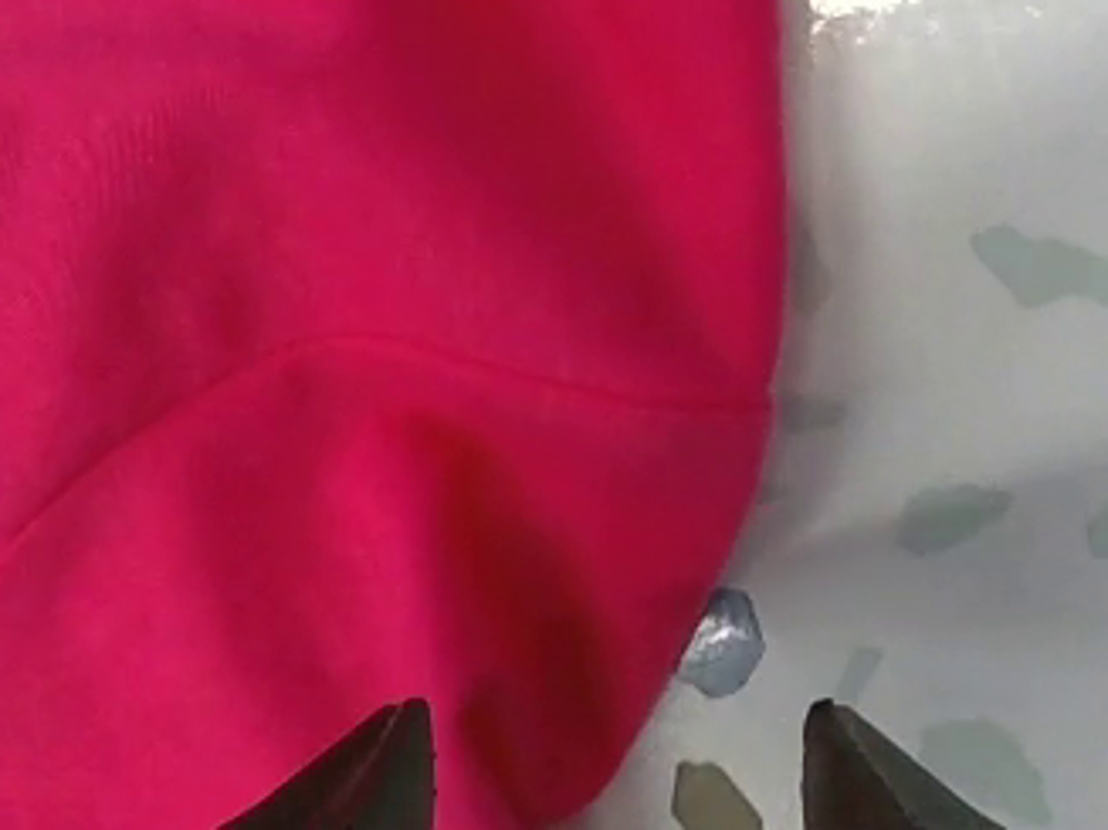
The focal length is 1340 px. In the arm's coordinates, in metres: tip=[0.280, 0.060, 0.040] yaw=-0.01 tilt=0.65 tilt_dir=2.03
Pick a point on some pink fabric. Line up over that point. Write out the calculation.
Pink fabric: pixel (150, 218)
Where the gripper would land: (687, 657)
Error right in the image: about -0.057 m
Error up in the image: about 0.056 m
Image right, in the arm's axes = (cos(yaw), sin(yaw)) = (cos(-0.01), sin(-0.01)) = (1.000, -0.010)
Image up, in the arm's axes = (-sin(yaw), cos(yaw)) = (0.010, 1.000)
Move = error right * image right + error up * image up = -0.057 * (1.000, -0.010) + 0.056 * (0.010, 1.000) = (-0.056, 0.057) m
Goal = tip + move = (0.280, 0.060) + (-0.056, 0.057) = (0.224, 0.117) m
Length of the move = sqrt((-0.056)^2 + 0.057^2) = 0.080 m
Lined up to begin with (within 0.02 m)? 0.080 >= 0.02, so no
